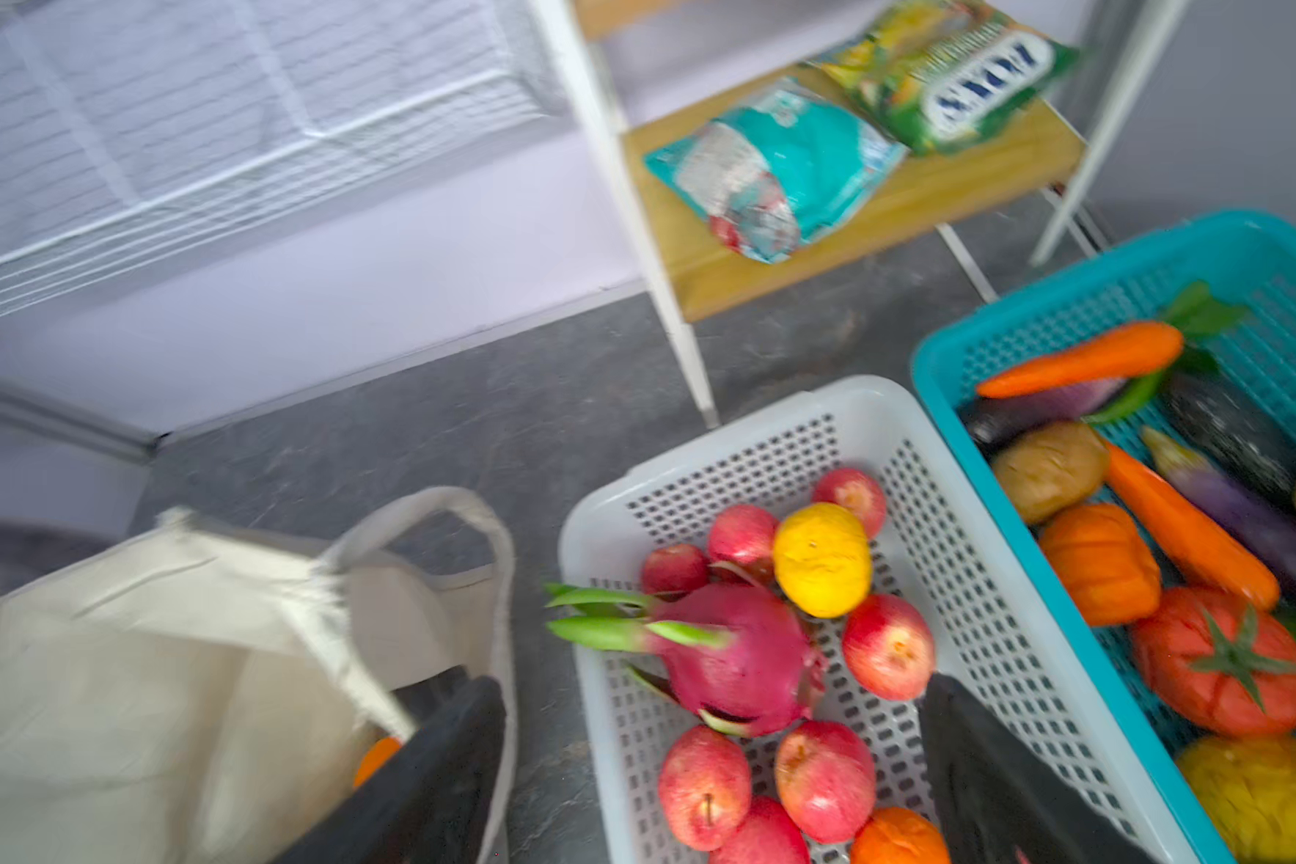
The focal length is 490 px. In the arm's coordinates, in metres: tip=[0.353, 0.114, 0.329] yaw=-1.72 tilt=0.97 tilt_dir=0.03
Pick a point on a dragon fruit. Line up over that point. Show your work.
Dragon fruit: pixel (736, 659)
Where the gripper would land: (801, 700)
Error right in the picture: about -0.035 m
Error up in the picture: about 0.021 m
Picture right, in the arm's axes = (cos(yaw), sin(yaw)) = (cos(-1.72), sin(-1.72)) = (-0.149, -0.989)
Picture up, in the arm's axes = (-sin(yaw), cos(yaw)) = (0.989, -0.149)
Move = error right * picture right + error up * picture up = -0.035 * (-0.149, -0.989) + 0.021 * (0.989, -0.149) = (0.026, 0.031) m
Target = tip + move = (0.353, 0.114) + (0.026, 0.031) = (0.379, 0.145) m
Length of the move = sqrt(0.026^2 + 0.031^2) = 0.040 m
Lined up before moving (within 0.02 m)? 0.040 >= 0.02, so no
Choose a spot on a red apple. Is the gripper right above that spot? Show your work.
Red apple: pixel (888, 648)
Where the gripper would land: (801, 700)
Error right in the picture: about 0.057 m
Error up in the picture: about 0.028 m
Picture right, in the arm's axes = (cos(yaw), sin(yaw)) = (cos(-1.72), sin(-1.72)) = (-0.149, -0.989)
Picture up, in the arm's axes = (-sin(yaw), cos(yaw)) = (0.989, -0.149)
Move = error right * picture right + error up * picture up = 0.057 * (-0.149, -0.989) + 0.028 * (0.989, -0.149) = (0.019, -0.061) m
Target = tip + move = (0.353, 0.114) + (0.019, -0.061) = (0.372, 0.053) m
Length of the move = sqrt(0.019^2 + (-0.061)^2) = 0.064 m
Lined up (within 0.02 m)? 0.064 >= 0.02, so no
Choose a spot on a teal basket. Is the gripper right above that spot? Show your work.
Teal basket: pixel (1082, 287)
Where the gripper would land: (801, 700)
Error right in the picture: about 0.218 m
Error up in the picture: about 0.239 m
Picture right, in the arm's axes = (cos(yaw), sin(yaw)) = (cos(-1.72), sin(-1.72)) = (-0.149, -0.989)
Picture up, in the arm's axes = (-sin(yaw), cos(yaw)) = (0.989, -0.149)
Move = error right * picture right + error up * picture up = 0.218 * (-0.149, -0.989) + 0.239 * (0.989, -0.149) = (0.204, -0.251) m
Target = tip + move = (0.353, 0.114) + (0.204, -0.251) = (0.557, -0.137) m
Length of the move = sqrt(0.204^2 + (-0.251)^2) = 0.323 m
Lined up (within 0.02 m)? 0.323 >= 0.02, so no
